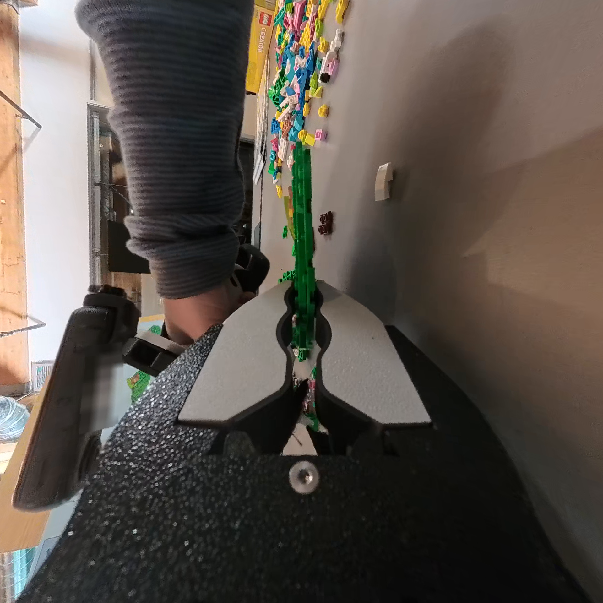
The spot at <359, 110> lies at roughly 16.3 centimetres from the camera.
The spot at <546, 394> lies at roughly 6.7 centimetres from the camera.
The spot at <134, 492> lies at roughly 5.0 centimetres from the camera.
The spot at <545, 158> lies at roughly 6.8 centimetres from the camera.
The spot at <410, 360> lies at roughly 8.1 centimetres from the camera.
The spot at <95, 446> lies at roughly 15.9 centimetres from the camera.
